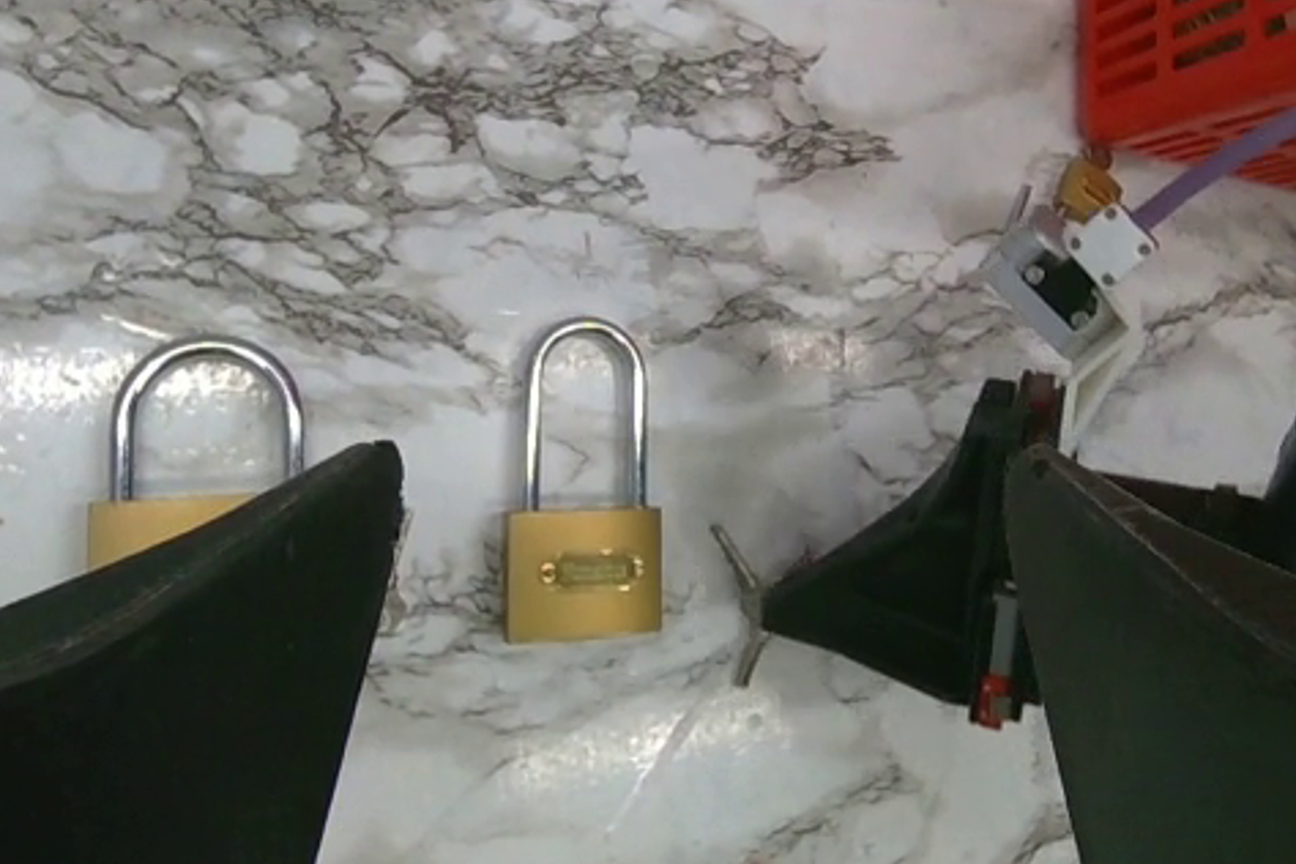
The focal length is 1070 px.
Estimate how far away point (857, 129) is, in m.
0.465
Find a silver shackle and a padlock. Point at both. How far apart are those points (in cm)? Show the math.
Silver shackle: pixel (195, 348), depth ≈ 34.0 cm
Padlock: pixel (583, 567), depth ≈ 37.5 cm
Difference in the image plane ≈ 14.2 cm
Depth difference = 37.5 - 34.0 = 3.5 cm
Straight-line distance = √(difference in the image plane² + depth difference²) = √(14.2² + 3.5²) = 14.6 cm
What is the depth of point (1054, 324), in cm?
31.9
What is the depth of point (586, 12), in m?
0.415
